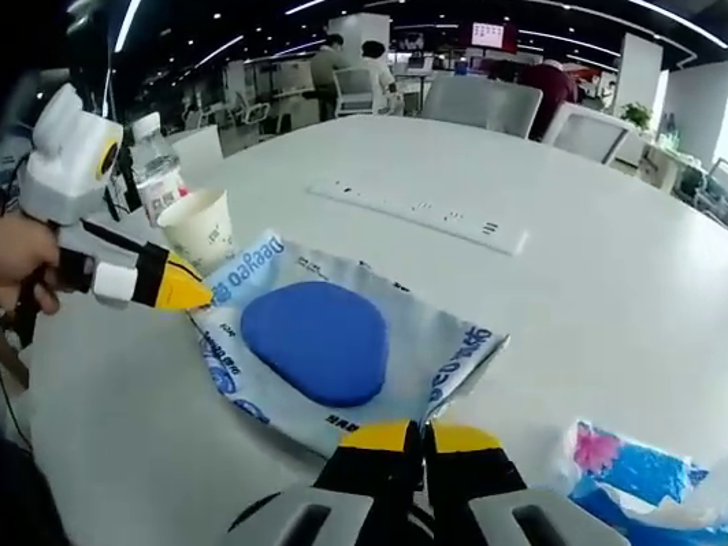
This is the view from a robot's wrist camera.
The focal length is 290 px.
How far is point (252, 446) from me, looking through this camera?
5.8 in
Looking at this photo, what's the depth of point (296, 401)?
5.8 in
Does point (327, 60) or point (325, 297) sit farther from the camera?
point (327, 60)
What's the depth of point (288, 108) in this frame?
157.8 in
Is point (393, 88) or is point (567, 420) the farther one from the camera?
point (393, 88)
How much distance lies between point (296, 401) and point (327, 60), point to point?
147.3 in
